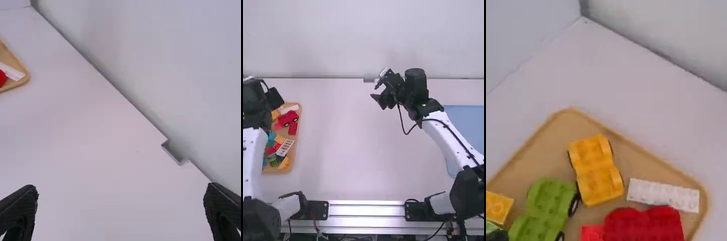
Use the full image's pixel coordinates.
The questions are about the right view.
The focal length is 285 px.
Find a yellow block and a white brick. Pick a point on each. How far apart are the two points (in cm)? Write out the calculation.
Yellow block: at (489, 205), depth ≈ 35.1 cm
White brick: at (664, 195), depth ≈ 38.1 cm
Offset across the image ≈ 21.9 cm
Depth offset = 38.1 - 35.1 = 3.0 cm
Total distance = √(offset across the image² + depth offset²) = √(21.9² + 3.0²) = 22.1 cm
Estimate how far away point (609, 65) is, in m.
0.51
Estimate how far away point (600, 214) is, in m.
0.37
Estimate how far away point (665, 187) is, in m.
0.39
